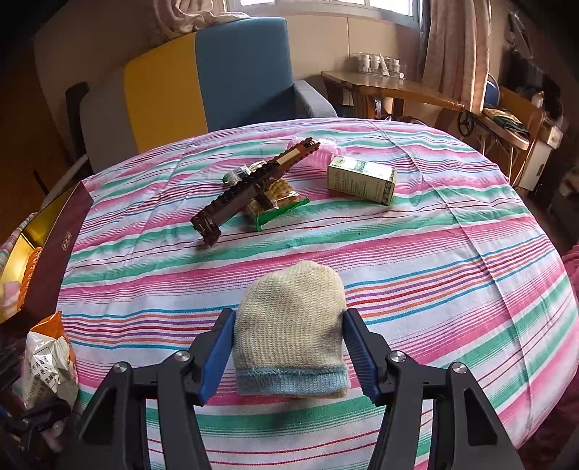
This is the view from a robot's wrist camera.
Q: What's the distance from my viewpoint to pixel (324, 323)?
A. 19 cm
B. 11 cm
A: B
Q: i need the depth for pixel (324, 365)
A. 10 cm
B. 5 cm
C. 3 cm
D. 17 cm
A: A
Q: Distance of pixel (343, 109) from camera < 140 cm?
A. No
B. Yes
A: B
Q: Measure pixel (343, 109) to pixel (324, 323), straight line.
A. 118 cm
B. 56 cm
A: A
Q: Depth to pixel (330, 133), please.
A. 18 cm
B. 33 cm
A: B
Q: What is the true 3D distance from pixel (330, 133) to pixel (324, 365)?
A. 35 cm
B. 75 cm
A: A
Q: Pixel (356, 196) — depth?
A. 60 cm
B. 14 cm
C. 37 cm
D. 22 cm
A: D
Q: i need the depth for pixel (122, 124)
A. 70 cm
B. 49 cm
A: A
